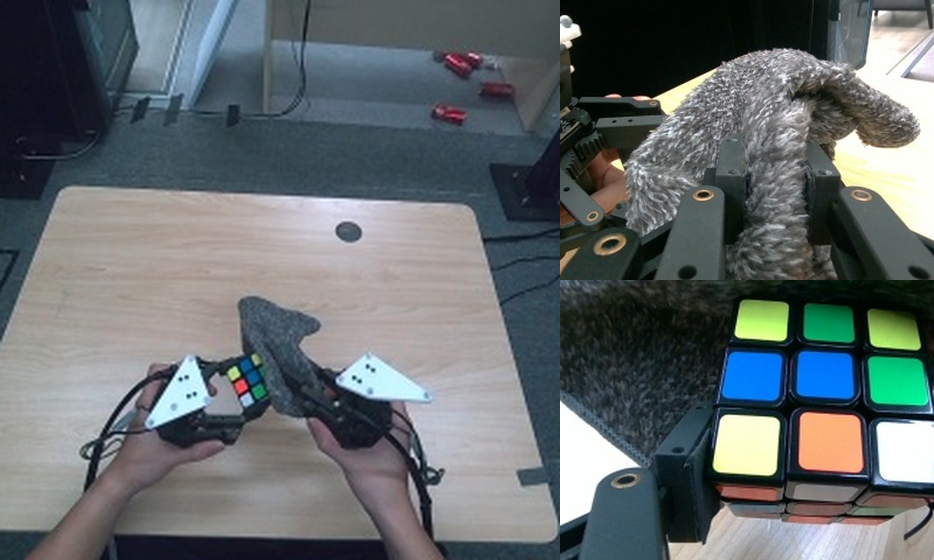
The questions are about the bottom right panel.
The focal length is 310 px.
| the spot at (714, 494) depth from viewpoint | 89 millimetres |
| spatial distance the spot at (815, 447) to the puzzle cube at (825, 409) | 12 millimetres |
| the spot at (881, 532) camera range | 182 millimetres |
| the spot at (815, 447) distance from lens | 80 millimetres |
| the puzzle cube at (825, 409) distance from viewpoint | 84 millimetres |
| the spot at (587, 290)–the spot at (655, 428) distance | 62 millimetres |
| the spot at (578, 480) distance to camera | 263 millimetres |
